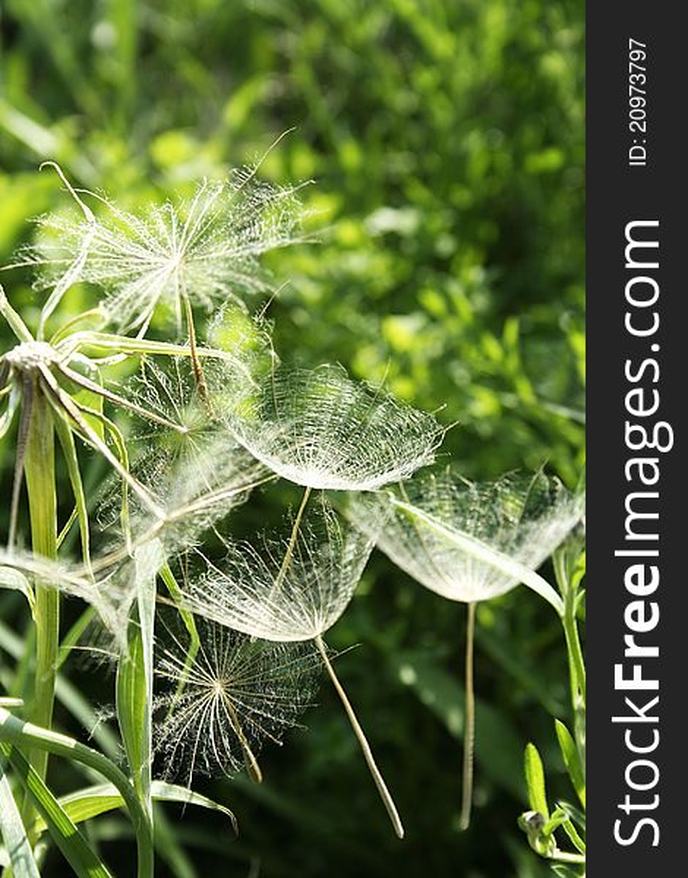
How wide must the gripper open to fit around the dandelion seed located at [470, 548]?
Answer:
1.0 in
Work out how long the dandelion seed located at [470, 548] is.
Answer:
2.0 in
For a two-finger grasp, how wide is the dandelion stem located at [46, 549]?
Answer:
0.2 in
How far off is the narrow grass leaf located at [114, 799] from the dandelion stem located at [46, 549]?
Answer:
1.7 in
